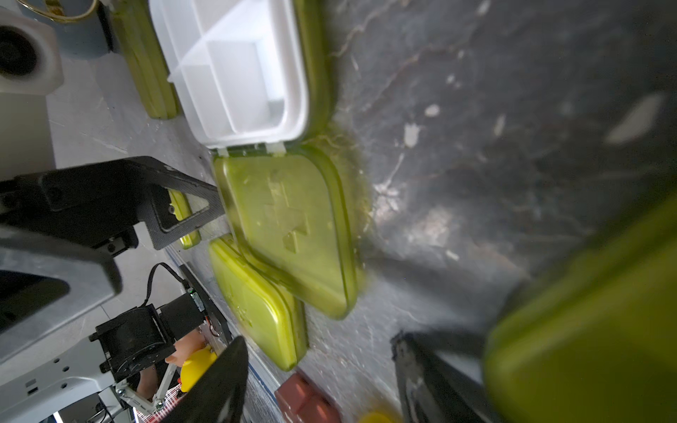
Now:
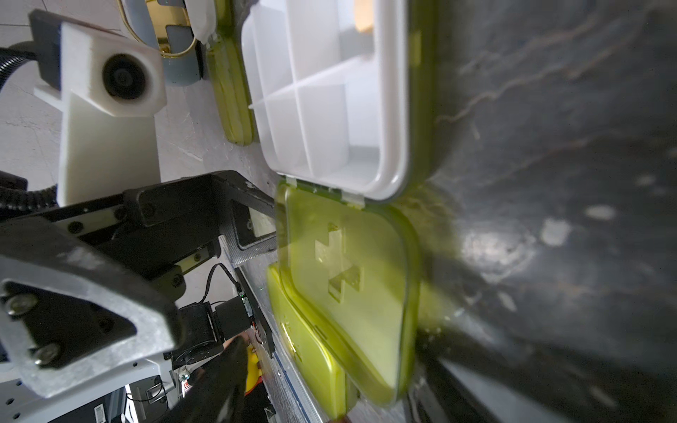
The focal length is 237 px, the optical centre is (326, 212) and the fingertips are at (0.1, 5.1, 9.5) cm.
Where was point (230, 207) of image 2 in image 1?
[148, 192]
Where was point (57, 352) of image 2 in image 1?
out of view
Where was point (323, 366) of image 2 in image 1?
[270, 322]
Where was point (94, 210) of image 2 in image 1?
out of view
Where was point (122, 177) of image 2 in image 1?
[12, 162]
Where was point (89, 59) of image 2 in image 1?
out of view
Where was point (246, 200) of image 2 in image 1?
[167, 182]
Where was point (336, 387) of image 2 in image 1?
[286, 335]
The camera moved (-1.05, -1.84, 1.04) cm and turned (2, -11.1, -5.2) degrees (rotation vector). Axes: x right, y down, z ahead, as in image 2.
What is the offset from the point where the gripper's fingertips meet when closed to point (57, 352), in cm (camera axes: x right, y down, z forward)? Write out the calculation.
Match in image 1: out of view, so can't triangulate
Estimated depth ≈ 9.7 cm
Right of the camera ≈ -11.0 cm
Down from the camera ≈ 5.4 cm
Offset = (right, down, depth) - fingertips = (-11.0, 5.4, 9.7) - (0.1, 5.1, 9.5) = (-11.1, 0.3, 0.2) cm
Would closing now pinch that exact spot? no
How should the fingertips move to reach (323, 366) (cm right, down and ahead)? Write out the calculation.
Match in image 1: (270, 322)
Lens distortion: small
Corrected for the turn = (270, 322) rotated by (-2, 11.1, 5.2) degrees = (306, 325)
Parallax in y = 325 - 366 = -41 px
Pixels from centre = 325 - 212 = 113 px
Depth = (focal length × move down - pixels from centre × move ahead) / parallax = (237 × (-1.84) - 113 × 1.04) / (-41) = (-436.08 - 117.52) / (-41) = -553.6 / (-41) = 13.5 cm
Right of the camera ≈ -0.2 cm
Down from the camera ≈ 8.2 cm
Offset = (right, down, depth) - fingertips = (-0.2, 8.2, 13.5) - (0.1, 5.1, 9.5) = (-0.3, 3.1, 4.0) cm
Would closing now pinch that exact spot? no
